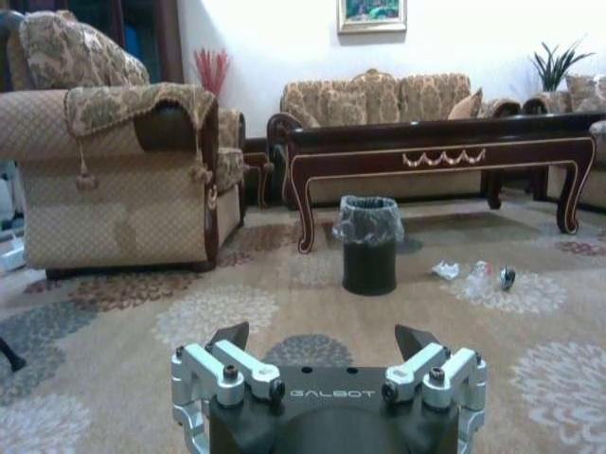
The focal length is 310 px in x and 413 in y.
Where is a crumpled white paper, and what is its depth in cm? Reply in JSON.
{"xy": [444, 270], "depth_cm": 128.3}
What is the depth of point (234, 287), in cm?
133.3
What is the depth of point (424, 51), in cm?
345.5
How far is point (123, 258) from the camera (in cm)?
145.6
